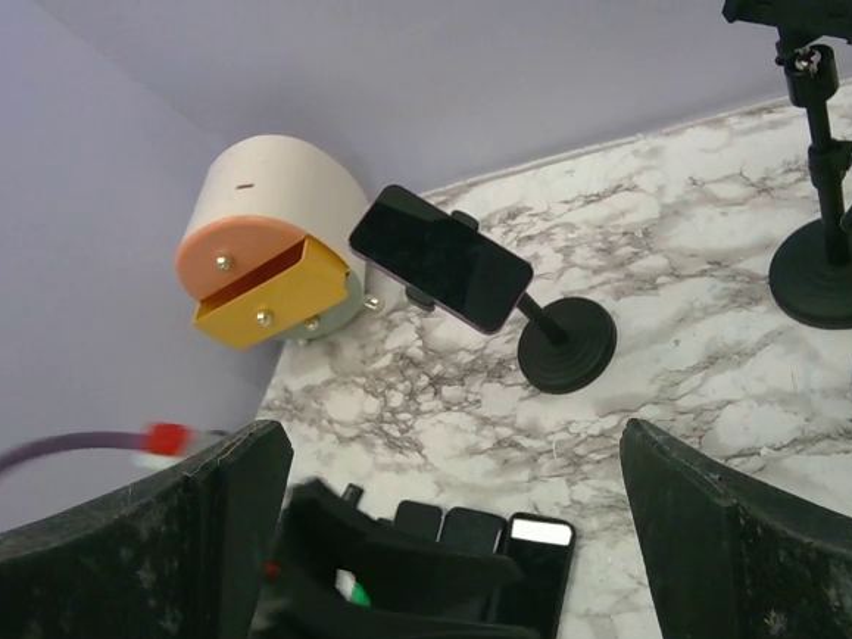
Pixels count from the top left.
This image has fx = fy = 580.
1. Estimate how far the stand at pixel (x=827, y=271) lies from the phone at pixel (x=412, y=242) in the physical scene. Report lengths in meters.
Estimated: 0.354m.
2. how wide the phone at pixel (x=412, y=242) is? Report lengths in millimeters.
Probably around 68mm.
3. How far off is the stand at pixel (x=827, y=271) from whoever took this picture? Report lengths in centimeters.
That's 48.9cm.
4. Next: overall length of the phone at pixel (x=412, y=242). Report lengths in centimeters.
I make the phone at pixel (x=412, y=242) about 14.5cm.
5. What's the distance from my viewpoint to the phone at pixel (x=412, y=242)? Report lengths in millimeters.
I'd say 475mm.
